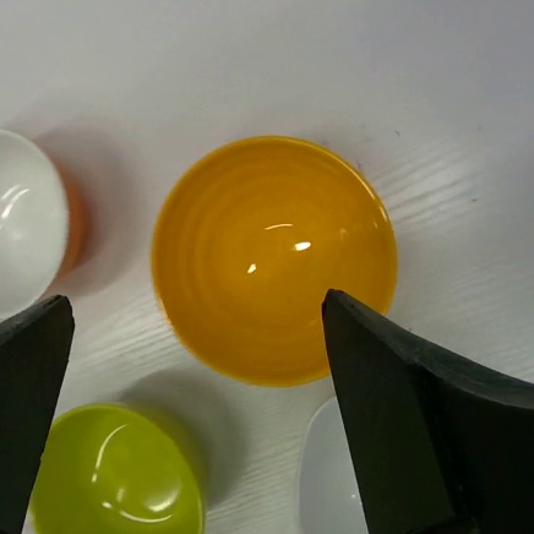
[request] Distance, please: fingertips to the lime green bowl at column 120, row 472. Give it in centimeters. No need to be exact.
[reply] 22 cm
